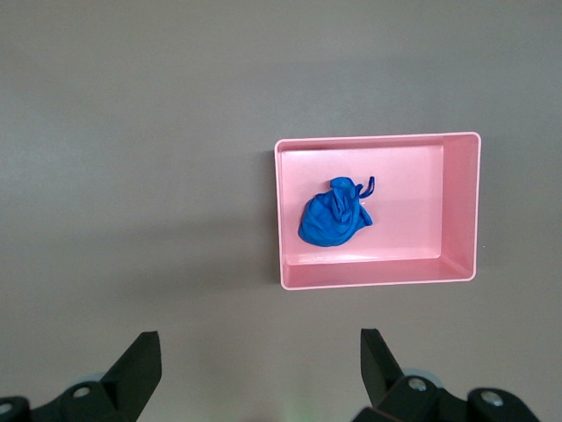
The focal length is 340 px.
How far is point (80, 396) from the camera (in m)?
0.102
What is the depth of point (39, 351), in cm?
67.0
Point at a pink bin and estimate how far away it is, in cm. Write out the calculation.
Location: (422, 207)
Edge pixels: (279, 214), (477, 207)
Apparent span = √((477 − 279)² + (214 − 207)²) = 198 px
Real span ≈ 33.3 cm
Depth = focal length × real span ÷ apparent span = 340 × 33.3 ÷ 198 = 57.2 cm
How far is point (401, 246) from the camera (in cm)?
64.6
